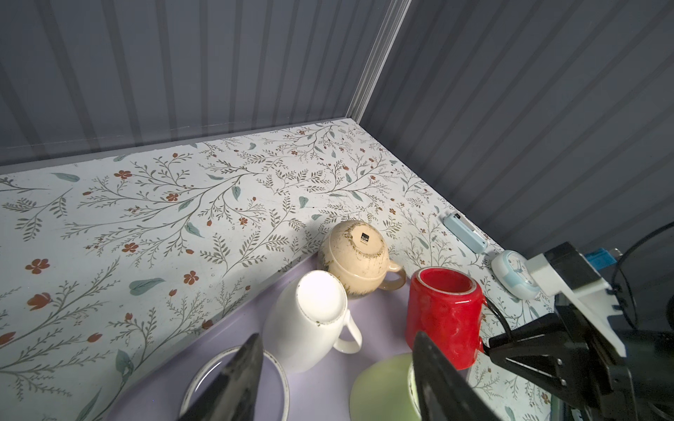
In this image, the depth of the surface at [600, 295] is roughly 22.2 centimeters.
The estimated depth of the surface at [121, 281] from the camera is 26.7 centimeters.
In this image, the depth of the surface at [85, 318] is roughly 23.7 centimeters.
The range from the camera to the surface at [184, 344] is 25.3 centimeters.
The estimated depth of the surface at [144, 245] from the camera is 30.0 centimeters.
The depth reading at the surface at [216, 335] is 26.4 centimeters.
